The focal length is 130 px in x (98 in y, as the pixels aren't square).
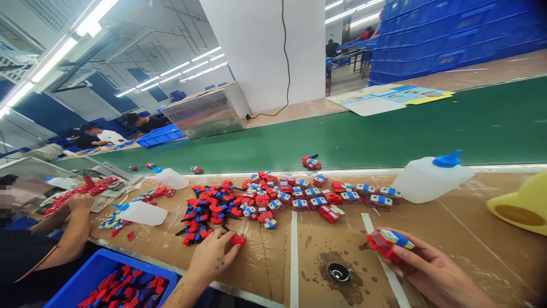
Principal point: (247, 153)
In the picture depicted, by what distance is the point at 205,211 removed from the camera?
0.48m

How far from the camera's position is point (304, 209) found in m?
0.40

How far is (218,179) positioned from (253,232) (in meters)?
0.33

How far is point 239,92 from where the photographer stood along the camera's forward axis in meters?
1.10

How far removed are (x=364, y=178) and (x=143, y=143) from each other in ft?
6.56

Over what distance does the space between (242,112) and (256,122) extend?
173 millimetres

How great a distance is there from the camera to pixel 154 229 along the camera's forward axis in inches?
21.04

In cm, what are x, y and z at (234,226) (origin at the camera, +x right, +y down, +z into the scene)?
(-4.1, 31.8, 43.7)

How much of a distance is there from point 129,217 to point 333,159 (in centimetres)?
156.3

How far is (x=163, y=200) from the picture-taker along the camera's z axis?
0.67m

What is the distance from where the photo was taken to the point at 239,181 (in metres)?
0.60

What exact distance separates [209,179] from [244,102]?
0.90 metres

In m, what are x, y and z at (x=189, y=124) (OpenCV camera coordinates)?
(-0.878, -0.566, 2.026)

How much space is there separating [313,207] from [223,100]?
94.1 cm

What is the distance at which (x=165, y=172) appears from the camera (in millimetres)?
621

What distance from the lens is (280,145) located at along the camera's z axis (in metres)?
1.52

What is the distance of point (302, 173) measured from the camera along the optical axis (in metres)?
0.52

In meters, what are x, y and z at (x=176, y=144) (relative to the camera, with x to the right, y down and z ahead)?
(-0.772, -0.129, 1.443)
